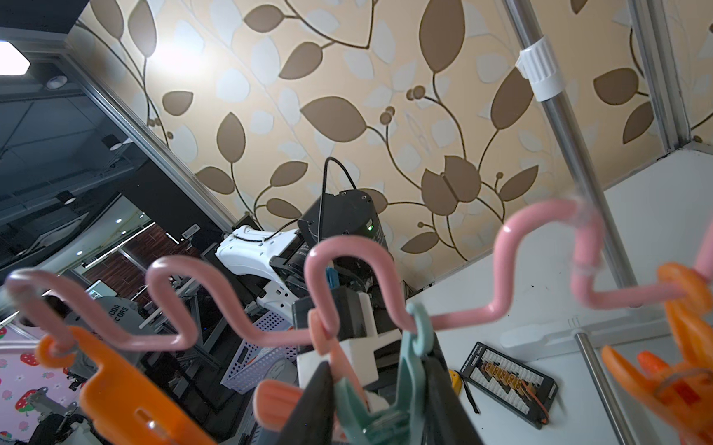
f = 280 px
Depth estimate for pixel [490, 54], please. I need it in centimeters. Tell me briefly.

The range from the camera to pixel [490, 54] is 56.1 centimeters.

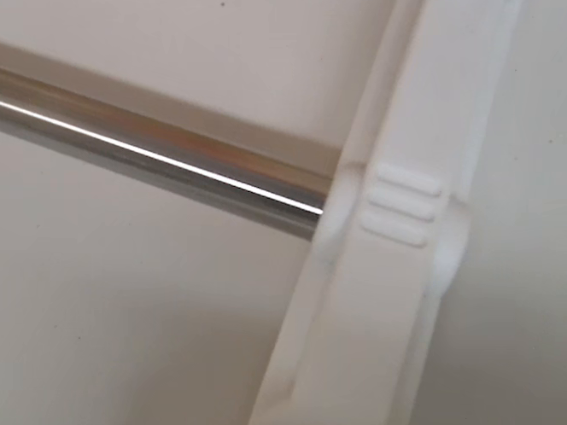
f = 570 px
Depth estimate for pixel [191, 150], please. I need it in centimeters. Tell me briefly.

The range from the camera to pixel [191, 150] is 18.7 centimeters.

